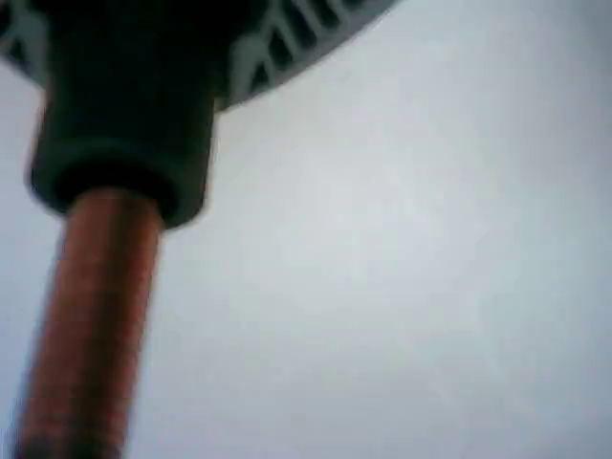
3D dist the spot at (301, 351) to the spot at (566, 410) (inches) = 6
3D dist the spot at (522, 397) to the spot at (477, 377) (inches) = 1
estimated depth of the spot at (505, 352) (inches) = 10
dist the spot at (410, 360) to the spot at (505, 352) (inches) = 2
depth of the spot at (595, 441) (inches) = 9
